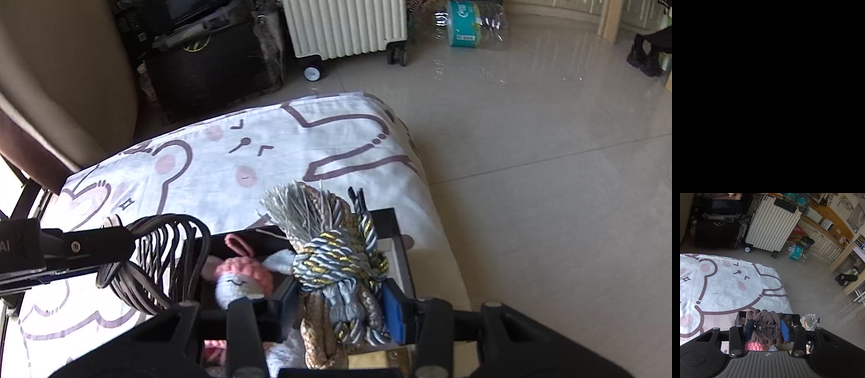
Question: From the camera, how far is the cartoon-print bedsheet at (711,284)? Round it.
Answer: 33 centimeters

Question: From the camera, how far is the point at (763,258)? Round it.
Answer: 93 centimeters

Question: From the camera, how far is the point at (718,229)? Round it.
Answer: 61 centimeters

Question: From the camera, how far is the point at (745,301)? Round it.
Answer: 35 centimeters

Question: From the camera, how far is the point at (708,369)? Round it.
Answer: 3 centimeters

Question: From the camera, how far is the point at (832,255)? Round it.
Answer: 182 centimeters

